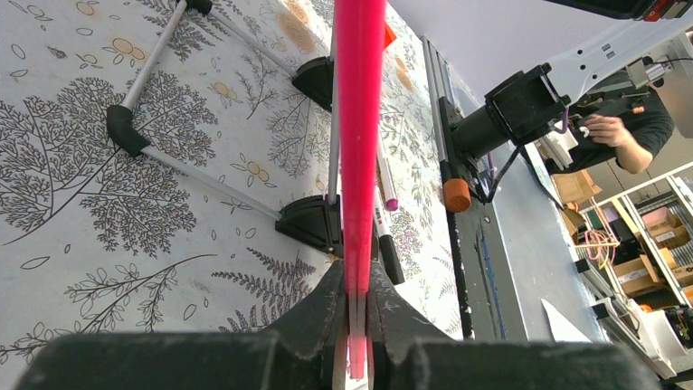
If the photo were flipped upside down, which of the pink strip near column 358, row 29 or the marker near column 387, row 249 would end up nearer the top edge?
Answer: the marker
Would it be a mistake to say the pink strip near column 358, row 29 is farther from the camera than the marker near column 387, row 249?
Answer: yes
